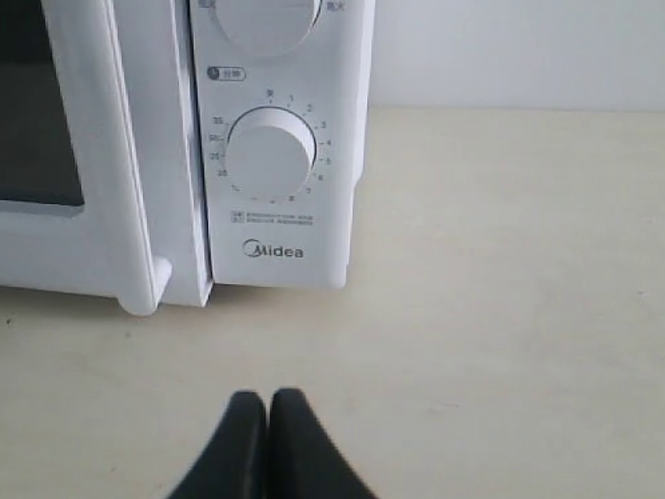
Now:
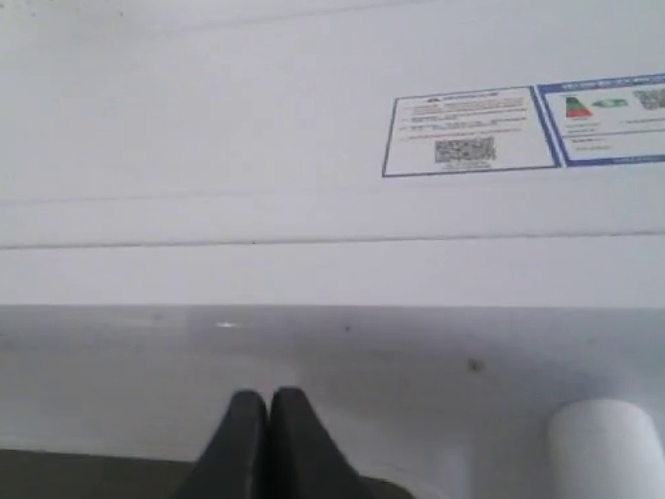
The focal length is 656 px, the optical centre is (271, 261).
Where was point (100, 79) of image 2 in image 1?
out of view
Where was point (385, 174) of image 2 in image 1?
out of view
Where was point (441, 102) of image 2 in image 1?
out of view
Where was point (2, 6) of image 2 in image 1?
out of view
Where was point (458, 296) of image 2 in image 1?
out of view
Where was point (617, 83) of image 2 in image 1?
out of view
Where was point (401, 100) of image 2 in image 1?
out of view
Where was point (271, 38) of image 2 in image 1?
out of view
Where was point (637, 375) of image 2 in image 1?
out of view
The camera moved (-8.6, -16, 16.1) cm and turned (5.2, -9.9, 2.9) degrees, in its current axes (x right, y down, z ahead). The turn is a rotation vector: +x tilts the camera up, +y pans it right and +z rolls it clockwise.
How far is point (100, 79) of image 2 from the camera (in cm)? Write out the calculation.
In image 1: out of view, so can't triangulate
Depth ~ 34.4 cm
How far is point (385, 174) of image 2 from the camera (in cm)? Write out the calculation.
In image 1: out of view, so can't triangulate
Depth ~ 18.9 cm
